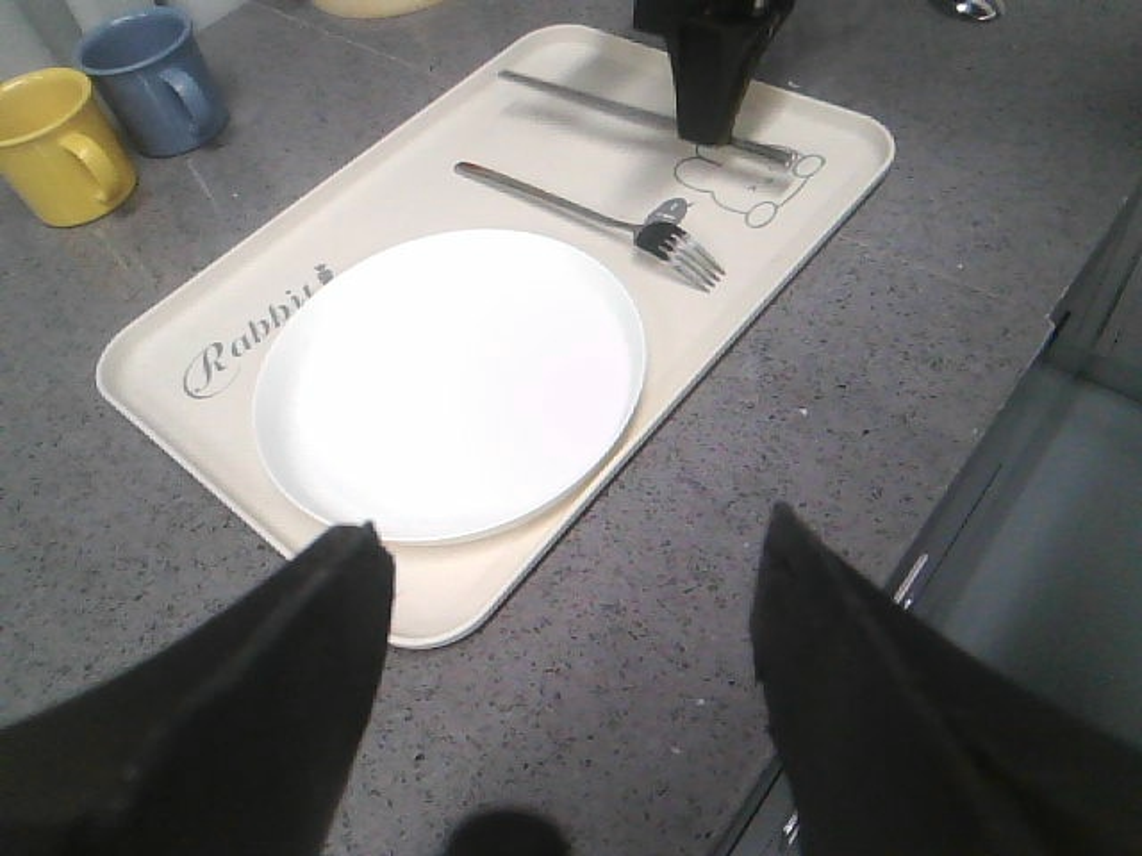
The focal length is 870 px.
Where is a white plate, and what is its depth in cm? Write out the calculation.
Pixel: (457, 378)
Edges: (255, 435), (643, 338)
Apparent span = √((643 − 255)² + (435 − 338)²) = 400 px
Actual span ≈ 18.1 cm
Depth = focal length × actual span / apparent span = 870 × 18.1 / 400 = 39.4 cm
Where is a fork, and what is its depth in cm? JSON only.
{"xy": [668, 241], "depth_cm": 44.4}
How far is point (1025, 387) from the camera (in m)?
0.39
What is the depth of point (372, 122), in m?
0.58
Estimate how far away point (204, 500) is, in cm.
40.3
